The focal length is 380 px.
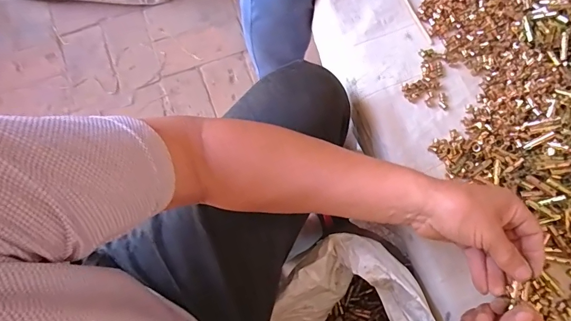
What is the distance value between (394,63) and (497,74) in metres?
0.149

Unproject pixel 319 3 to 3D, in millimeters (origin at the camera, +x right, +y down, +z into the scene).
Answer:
(56, -238, 581)

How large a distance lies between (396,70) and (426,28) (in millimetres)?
90

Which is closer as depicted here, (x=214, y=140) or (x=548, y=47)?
(x=214, y=140)

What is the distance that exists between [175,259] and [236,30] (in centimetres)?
75.8

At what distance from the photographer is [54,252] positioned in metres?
0.269

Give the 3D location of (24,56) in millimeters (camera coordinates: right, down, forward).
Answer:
(-658, -268, 1105)

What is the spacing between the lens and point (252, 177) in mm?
362

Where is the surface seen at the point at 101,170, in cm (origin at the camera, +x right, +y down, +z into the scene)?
(-12.4, 0.7, 28.8)

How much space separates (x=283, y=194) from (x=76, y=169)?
0.166 m

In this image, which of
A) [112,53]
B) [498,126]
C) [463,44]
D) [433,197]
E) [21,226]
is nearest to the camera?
[21,226]

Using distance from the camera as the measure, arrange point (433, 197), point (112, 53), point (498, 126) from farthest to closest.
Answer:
point (112, 53) → point (498, 126) → point (433, 197)

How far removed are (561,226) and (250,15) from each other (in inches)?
21.24

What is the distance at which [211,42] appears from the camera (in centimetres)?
105.9

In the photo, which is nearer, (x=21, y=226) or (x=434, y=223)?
(x=21, y=226)

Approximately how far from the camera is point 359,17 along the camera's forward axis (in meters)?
0.557

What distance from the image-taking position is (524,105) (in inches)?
18.41

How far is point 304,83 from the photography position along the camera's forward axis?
440 mm

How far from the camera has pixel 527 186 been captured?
0.444 metres

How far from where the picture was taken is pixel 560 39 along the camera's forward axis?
479 mm

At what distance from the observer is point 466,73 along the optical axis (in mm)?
522

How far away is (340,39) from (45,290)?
0.448 metres

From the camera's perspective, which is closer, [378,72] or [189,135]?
[189,135]
